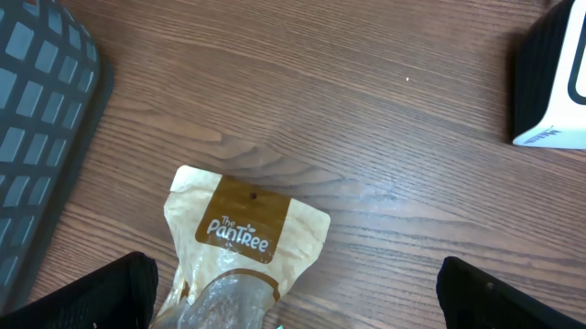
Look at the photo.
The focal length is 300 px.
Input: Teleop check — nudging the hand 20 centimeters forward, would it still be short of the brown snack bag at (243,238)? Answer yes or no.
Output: No.
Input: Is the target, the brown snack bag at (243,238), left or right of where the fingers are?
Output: left
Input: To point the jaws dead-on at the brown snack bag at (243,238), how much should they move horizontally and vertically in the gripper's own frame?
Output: Left: 4.2 centimeters, then down: 9.3 centimeters.
